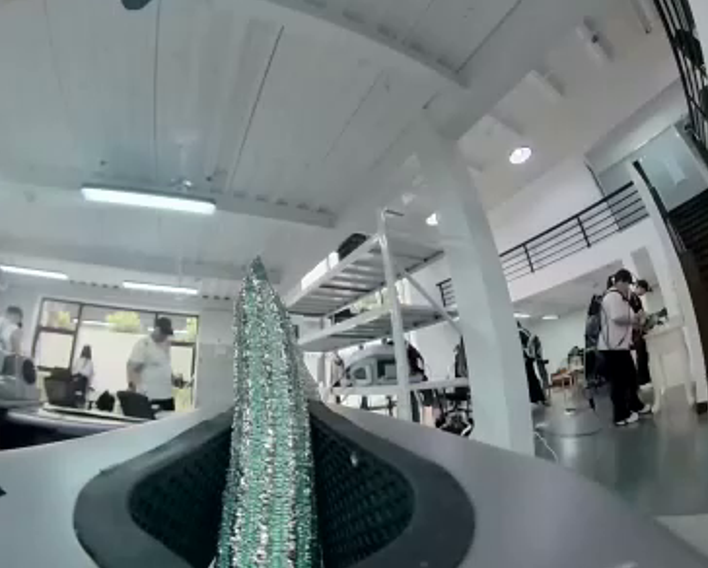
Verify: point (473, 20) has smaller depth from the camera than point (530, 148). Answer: yes
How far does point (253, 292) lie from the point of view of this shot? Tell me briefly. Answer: Maybe 0.4 feet.
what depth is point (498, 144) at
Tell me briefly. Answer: Estimated at 18.4 feet.
